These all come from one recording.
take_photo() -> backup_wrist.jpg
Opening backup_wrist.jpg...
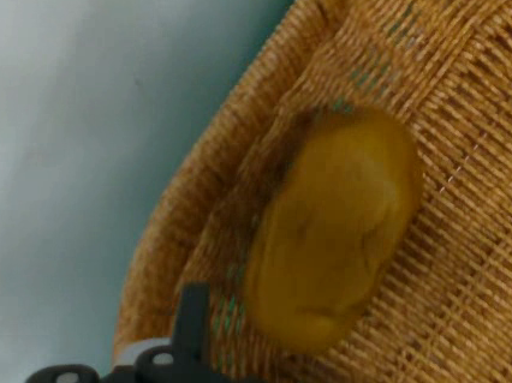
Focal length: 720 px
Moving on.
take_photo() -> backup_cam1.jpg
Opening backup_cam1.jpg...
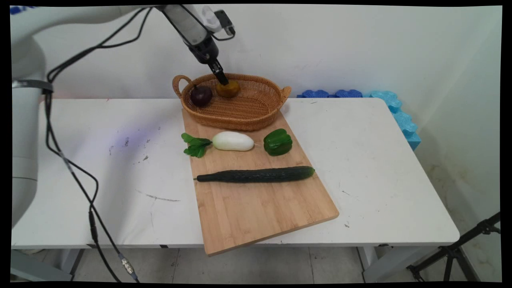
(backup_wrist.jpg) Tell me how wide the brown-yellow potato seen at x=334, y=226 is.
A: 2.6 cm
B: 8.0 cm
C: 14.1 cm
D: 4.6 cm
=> D
